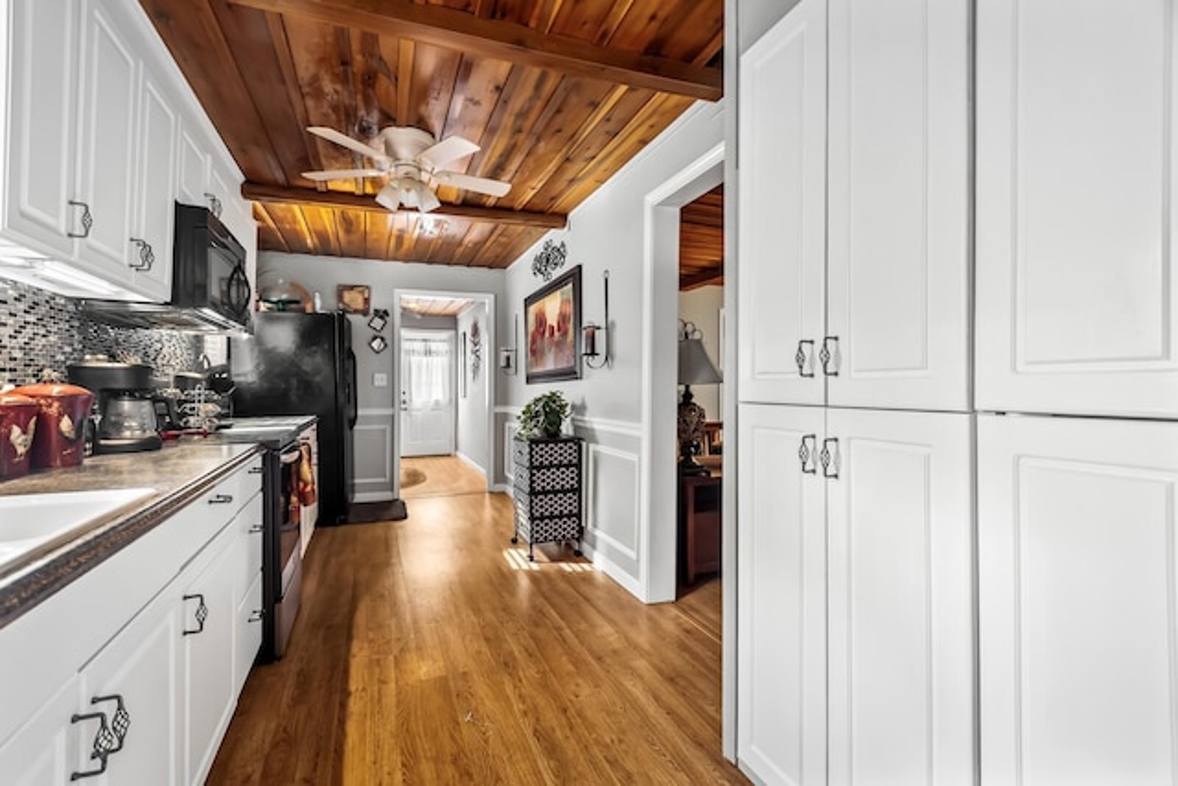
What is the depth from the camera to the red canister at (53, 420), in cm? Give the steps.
Edges: (48, 382), (48, 469)
Physical span across the line of sight ~ 24.4 cm
Span in pixels = 469 - 382 = 87 px
Focal length ~ 570 px
Depth = focal length * physical span / span in pixels = 570 * 24.4 / 87 = 159.9 cm
